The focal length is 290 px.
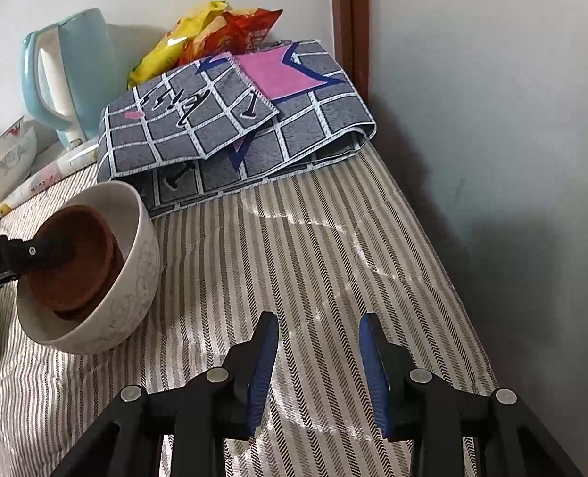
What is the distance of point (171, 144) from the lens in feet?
0.77

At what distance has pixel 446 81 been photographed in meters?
0.27

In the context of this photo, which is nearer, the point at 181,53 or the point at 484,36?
the point at 484,36

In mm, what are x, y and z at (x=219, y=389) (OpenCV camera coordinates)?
(-21, 41, 70)

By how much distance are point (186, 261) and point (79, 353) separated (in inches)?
4.05

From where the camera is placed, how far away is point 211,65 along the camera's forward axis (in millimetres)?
255

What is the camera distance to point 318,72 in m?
0.25

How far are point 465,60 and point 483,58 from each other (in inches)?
1.15

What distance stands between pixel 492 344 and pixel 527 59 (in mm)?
331

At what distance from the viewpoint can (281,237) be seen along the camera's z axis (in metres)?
0.20

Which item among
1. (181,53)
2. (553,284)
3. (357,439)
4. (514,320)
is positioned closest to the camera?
(357,439)

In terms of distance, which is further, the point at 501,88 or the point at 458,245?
the point at 458,245

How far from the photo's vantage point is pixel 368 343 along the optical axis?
94 mm

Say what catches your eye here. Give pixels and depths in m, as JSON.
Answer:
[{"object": "white bowl", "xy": [125, 298], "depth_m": 0.133}]

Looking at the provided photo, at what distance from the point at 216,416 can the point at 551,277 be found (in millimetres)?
280

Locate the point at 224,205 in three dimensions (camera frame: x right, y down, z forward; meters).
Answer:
(-0.057, -0.027, 0.230)

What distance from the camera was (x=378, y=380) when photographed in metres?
0.08

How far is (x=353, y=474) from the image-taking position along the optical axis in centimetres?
11.0
